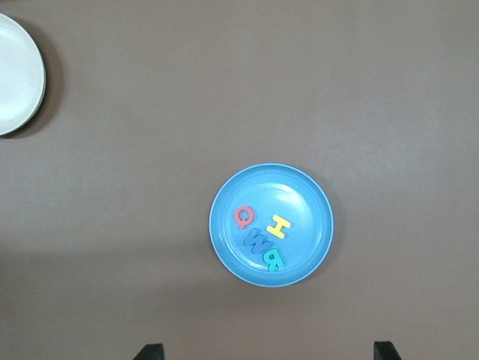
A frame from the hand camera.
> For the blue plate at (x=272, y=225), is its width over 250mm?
no
